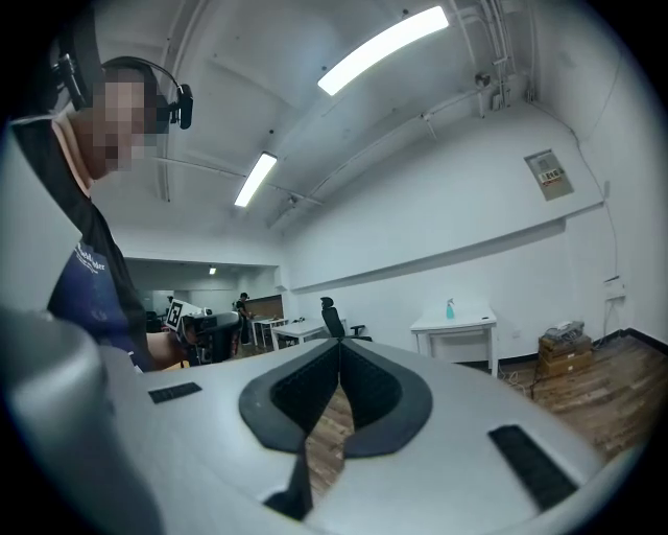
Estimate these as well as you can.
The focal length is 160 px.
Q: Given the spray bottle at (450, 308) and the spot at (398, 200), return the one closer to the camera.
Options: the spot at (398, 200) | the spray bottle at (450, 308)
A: the spray bottle at (450, 308)
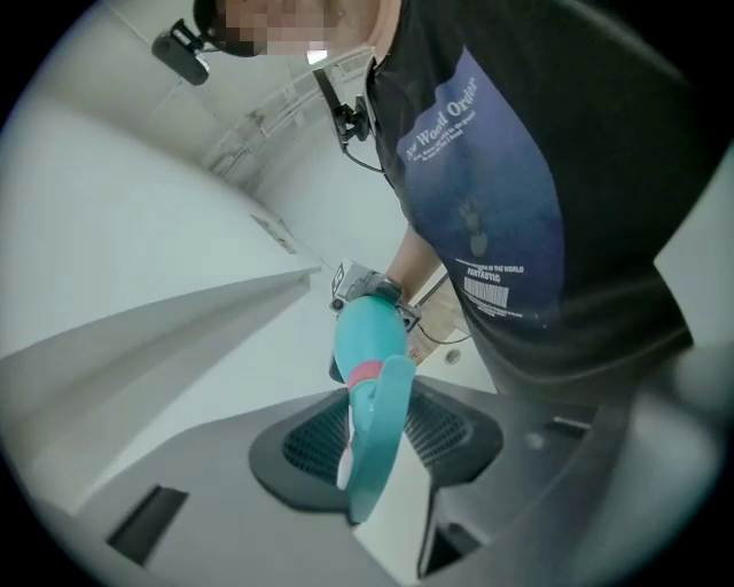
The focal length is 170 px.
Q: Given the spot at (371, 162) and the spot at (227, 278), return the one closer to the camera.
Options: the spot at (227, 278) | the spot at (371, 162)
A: the spot at (227, 278)
